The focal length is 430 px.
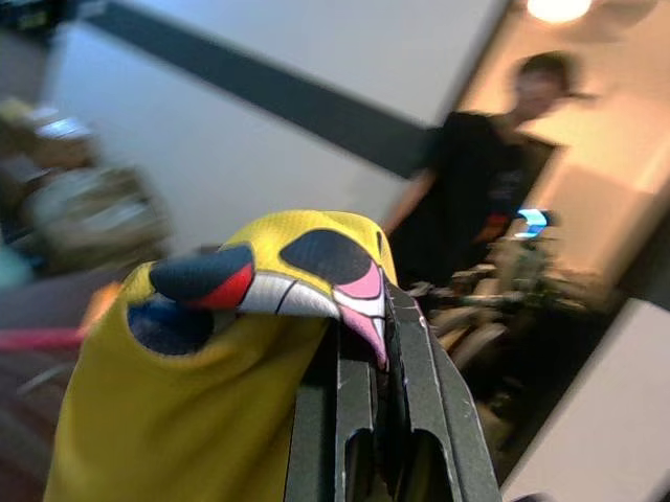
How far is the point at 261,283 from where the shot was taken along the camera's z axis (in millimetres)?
75

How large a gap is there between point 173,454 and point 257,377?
2.7cm

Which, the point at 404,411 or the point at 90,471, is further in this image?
the point at 90,471

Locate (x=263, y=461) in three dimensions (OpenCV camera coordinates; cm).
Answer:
(-1.6, 4.6, 9.2)

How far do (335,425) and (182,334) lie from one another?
0.118 feet

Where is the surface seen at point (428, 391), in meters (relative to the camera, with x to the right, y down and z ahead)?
(0.015, 0.023, 0.070)

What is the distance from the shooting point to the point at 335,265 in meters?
0.08

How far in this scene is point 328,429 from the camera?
6.6 centimetres

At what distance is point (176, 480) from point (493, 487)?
69 mm

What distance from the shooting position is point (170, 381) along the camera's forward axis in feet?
0.27

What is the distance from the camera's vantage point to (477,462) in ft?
0.20

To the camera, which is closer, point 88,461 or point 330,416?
point 330,416

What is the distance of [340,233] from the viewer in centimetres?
9.1

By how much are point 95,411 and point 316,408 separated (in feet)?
0.20

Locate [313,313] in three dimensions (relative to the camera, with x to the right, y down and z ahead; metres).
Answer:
(-0.004, 0.011, 0.075)

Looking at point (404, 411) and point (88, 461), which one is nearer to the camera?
point (404, 411)

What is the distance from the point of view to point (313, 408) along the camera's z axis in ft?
0.22

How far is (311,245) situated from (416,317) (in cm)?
2.5

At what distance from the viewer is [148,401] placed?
0.285 ft

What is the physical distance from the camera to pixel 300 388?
70 millimetres
